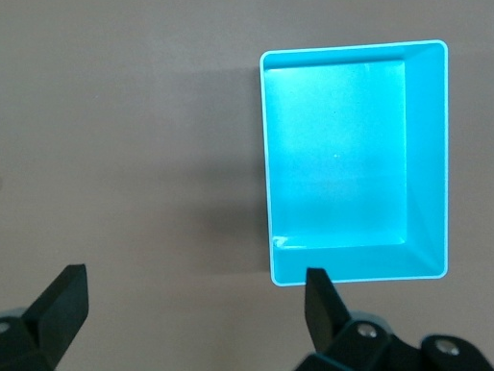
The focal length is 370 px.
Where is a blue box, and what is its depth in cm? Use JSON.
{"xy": [355, 115], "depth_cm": 58.4}
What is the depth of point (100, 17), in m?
0.584
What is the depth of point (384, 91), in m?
0.579
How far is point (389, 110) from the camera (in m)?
0.581
